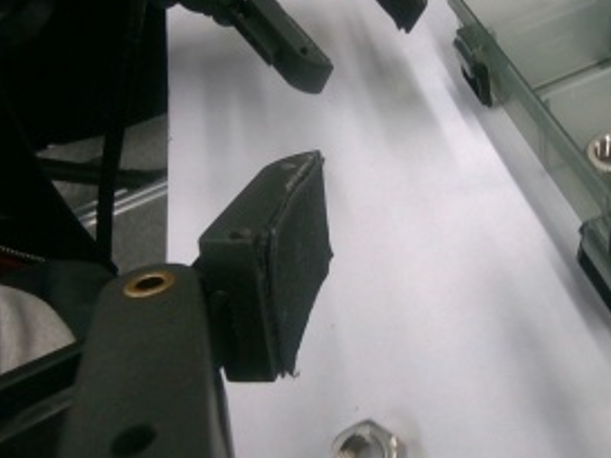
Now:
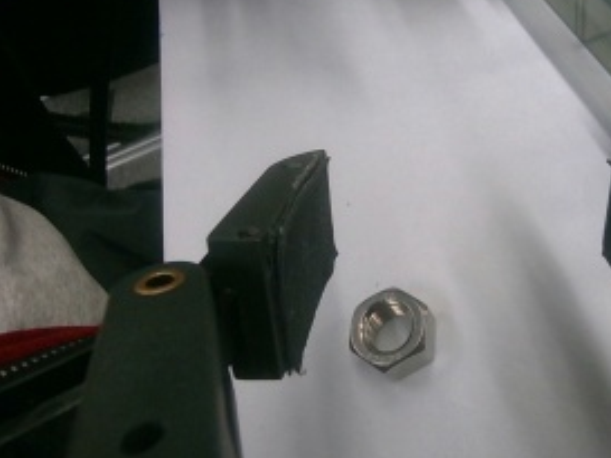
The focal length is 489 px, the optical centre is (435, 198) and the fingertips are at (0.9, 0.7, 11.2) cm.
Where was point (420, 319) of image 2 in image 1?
[390, 453]
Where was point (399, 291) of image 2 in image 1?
[373, 424]
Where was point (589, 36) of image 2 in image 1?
[552, 165]
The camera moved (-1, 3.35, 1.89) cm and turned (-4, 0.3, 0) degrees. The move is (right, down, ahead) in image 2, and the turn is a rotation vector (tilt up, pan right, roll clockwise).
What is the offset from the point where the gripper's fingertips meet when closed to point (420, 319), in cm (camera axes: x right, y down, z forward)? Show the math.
In image 1: (390, 453)
Lens distortion: small
With the camera's turn undone = (390, 453) rotated by (4, -0.3, 0) degrees = (389, 411)
Parallax in y = 411 - 319 = 92 px
Pixels from centre = 411 - 198 = 213 px
Depth = (focal length × move down - pixels from centre × move ahead) / parallax = (489 × 3.35 - 213 × 1.89) / 92 = (1638.15 - 402.57) / 92 = 1235.58 / 92 = 13.4 cm
Right of the camera = (x - centre x) × depth / focal length = (420 - 435) × 13.4 / 489 = -0.4 cm
Down from the camera = (y - centre y) × depth / focal length = (319 - 198) × 13.4 / 489 = 3.3 cm
From the fingertips = (right, down, depth) - fingertips = (-0.4, 3.3, 13.4) - (0.9, 0.7, 11.2) = (-1.3, 2.6, 2.2) cm
Between the fingers? no
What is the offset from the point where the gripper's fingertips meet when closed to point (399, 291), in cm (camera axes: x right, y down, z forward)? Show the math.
In image 1: (373, 424)
Lens distortion: small
With the camera's turn undone = (373, 424) rotated by (4, -0.3, 0) degrees = (372, 384)
Parallax in y = 384 - 291 = 93 px
Pixels from centre = 384 - 198 = 186 px
Depth = (focal length × move down - pixels from centre × move ahead) / parallax = (489 × 3.35 - 186 × 1.89) / 93 = (1638.15 - 351.54) / 93 = 1286.61 / 93 = 13.8 cm
Right of the camera = (x - centre x) × depth / focal length = (399 - 435) × 13.8 / 489 = -1.0 cm
Down from the camera = (y - centre y) × depth / focal length = (291 - 198) × 13.8 / 489 = 2.6 cm
From the fingertips = (right, down, depth) - fingertips = (-1.0, 2.6, 13.8) - (0.9, 0.7, 11.2) = (-1.9, 1.9, 2.6) cm
Between the fingers? no
